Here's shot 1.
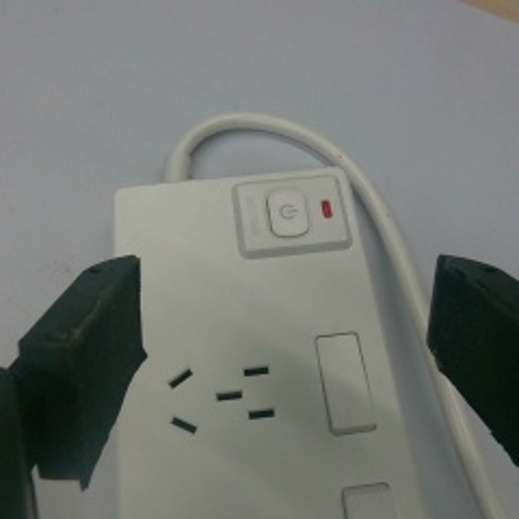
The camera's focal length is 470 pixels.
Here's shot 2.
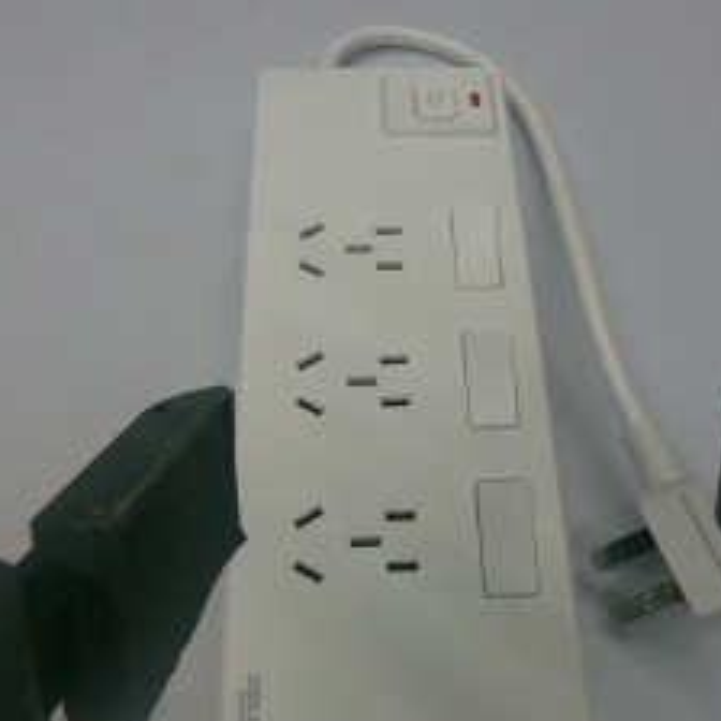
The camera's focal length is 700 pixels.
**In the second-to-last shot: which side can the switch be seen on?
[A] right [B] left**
A

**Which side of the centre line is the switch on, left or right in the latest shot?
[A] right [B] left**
A

